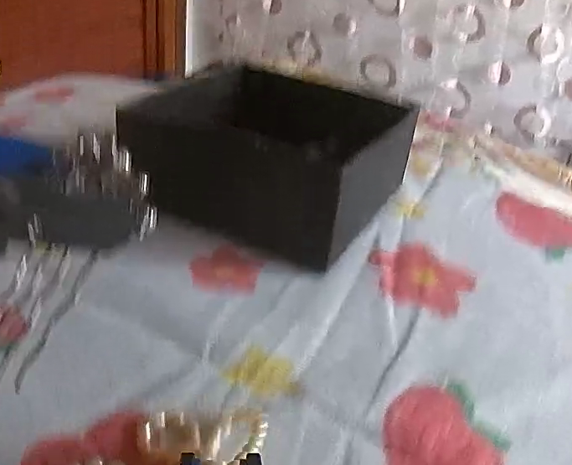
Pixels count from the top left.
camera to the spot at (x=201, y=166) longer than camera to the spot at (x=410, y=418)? Yes.
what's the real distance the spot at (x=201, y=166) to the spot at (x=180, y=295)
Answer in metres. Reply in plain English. Around 0.065 m, point to point.
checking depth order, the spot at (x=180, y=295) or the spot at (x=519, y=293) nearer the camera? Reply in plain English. The spot at (x=180, y=295) is closest.
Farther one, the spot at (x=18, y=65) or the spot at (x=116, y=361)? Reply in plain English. The spot at (x=18, y=65) is the farther one.
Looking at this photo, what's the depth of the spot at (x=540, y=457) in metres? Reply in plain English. Estimated at 0.166 m.
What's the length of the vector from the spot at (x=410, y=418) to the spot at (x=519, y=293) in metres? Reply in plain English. Around 0.117 m, point to point.
